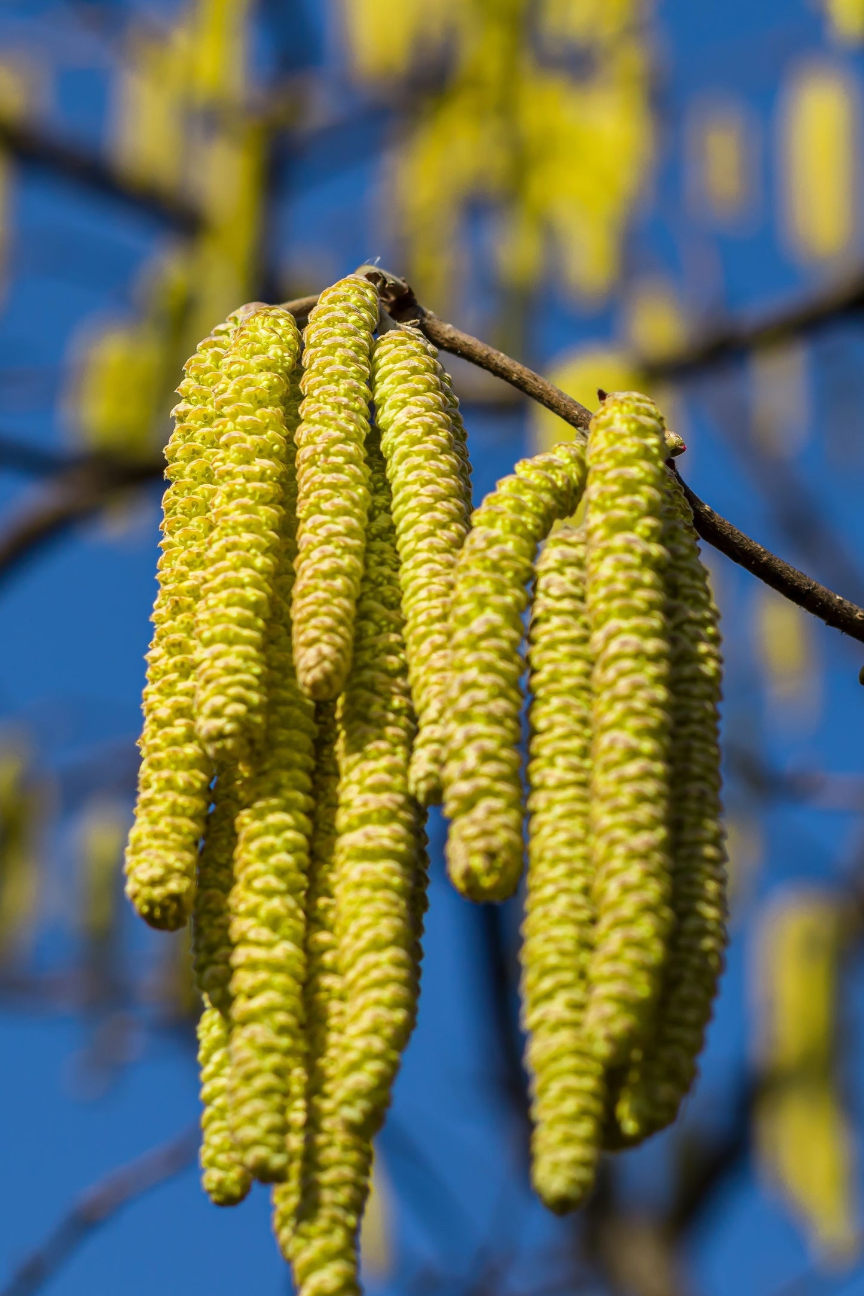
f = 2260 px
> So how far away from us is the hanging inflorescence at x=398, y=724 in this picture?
0.150 m, roughly.
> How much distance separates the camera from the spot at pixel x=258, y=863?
Maybe 0.146 m.
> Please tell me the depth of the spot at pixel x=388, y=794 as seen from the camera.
Depth: 0.147 m.
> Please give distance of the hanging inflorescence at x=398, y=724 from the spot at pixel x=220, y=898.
Close to 0.016 m.
